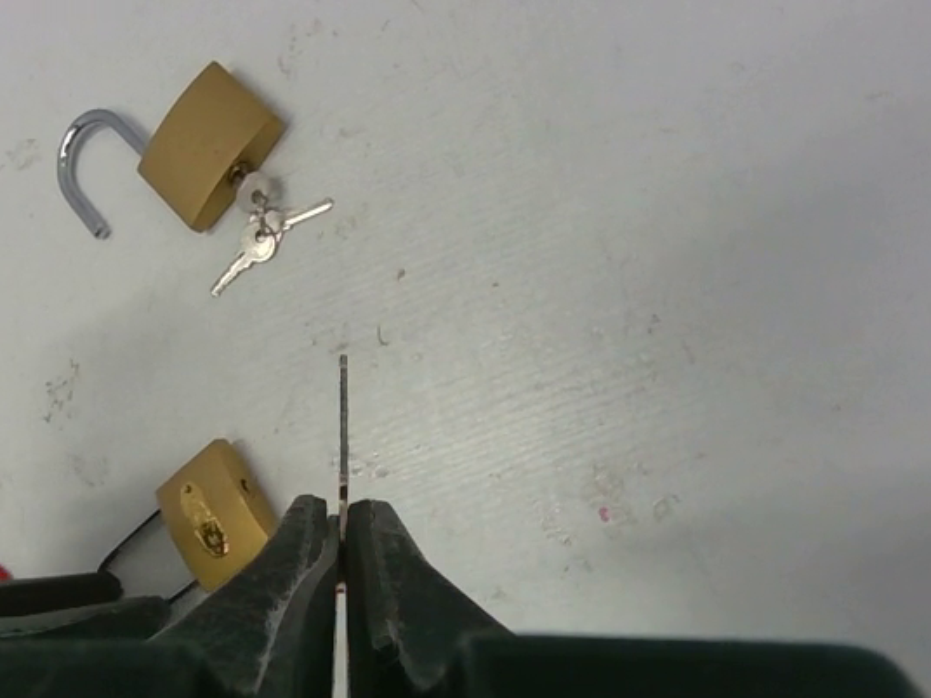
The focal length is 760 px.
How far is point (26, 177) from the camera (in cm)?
43.0
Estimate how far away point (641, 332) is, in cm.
28.7
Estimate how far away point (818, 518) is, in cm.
25.9
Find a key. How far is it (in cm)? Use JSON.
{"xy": [256, 247], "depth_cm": 36.0}
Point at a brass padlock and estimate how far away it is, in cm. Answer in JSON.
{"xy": [221, 520], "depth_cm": 34.3}
